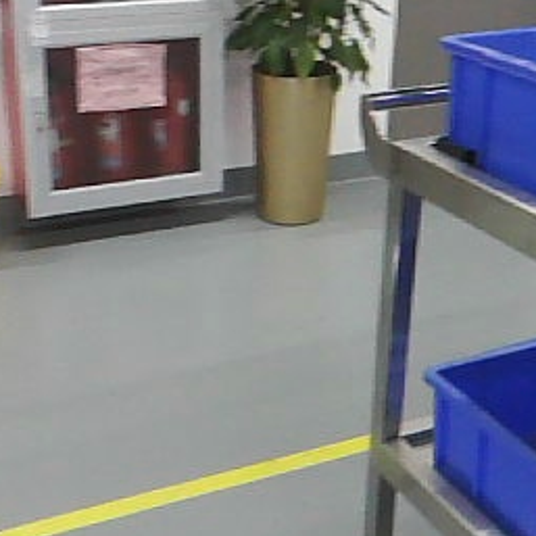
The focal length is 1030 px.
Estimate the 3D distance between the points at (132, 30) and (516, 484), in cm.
222.4
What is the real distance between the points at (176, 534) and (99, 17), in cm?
174.8
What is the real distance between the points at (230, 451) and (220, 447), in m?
0.026
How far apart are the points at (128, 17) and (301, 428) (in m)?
1.482
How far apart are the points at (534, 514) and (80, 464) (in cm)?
116.4
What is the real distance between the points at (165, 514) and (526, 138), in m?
1.162
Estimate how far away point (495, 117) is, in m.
1.342
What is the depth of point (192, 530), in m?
2.072
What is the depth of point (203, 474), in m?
2.254
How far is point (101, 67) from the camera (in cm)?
321.2
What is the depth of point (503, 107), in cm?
132.8
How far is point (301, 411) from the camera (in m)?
2.491
